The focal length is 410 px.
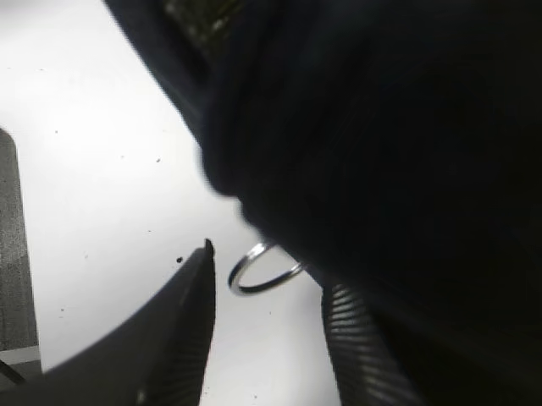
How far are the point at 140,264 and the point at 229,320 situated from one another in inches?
2.35

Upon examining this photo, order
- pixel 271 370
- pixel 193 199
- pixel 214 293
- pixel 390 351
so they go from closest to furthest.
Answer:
1. pixel 390 351
2. pixel 214 293
3. pixel 271 370
4. pixel 193 199

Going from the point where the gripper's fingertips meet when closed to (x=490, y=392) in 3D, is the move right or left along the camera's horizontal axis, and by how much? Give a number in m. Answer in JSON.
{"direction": "right", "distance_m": 0.031}

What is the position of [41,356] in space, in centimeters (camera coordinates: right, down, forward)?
(-11.6, 8.5, 21.0)

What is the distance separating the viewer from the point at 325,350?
178mm

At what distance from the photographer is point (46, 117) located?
0.292m

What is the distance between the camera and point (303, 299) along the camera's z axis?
7.48 inches

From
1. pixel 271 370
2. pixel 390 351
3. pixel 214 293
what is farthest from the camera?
pixel 271 370

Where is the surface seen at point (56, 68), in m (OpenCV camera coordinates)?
(-0.163, -0.090, 0.315)

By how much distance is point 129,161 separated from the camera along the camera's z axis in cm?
25.4

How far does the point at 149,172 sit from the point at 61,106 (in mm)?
101

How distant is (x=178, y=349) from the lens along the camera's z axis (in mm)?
76

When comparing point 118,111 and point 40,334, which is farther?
point 118,111

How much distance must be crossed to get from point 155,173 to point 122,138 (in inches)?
1.59

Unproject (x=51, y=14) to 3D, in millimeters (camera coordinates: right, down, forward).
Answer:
(-186, -145, 351)

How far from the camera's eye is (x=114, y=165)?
0.840ft

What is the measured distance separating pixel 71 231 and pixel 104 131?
6.9cm

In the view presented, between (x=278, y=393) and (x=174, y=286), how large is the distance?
0.352ft

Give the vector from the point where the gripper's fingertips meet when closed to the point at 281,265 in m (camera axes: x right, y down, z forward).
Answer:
(0.005, 0.012, 0.079)

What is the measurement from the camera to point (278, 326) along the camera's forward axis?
188mm

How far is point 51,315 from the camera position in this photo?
21.9 cm

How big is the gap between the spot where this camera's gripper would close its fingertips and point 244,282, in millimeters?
83

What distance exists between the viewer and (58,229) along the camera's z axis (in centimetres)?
24.4

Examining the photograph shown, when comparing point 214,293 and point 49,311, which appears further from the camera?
point 49,311

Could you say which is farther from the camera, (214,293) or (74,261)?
(74,261)

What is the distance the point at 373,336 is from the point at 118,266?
17.8 cm

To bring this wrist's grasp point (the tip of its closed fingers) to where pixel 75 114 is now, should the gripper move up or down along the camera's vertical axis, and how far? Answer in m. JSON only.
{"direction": "up", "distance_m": 0.075}
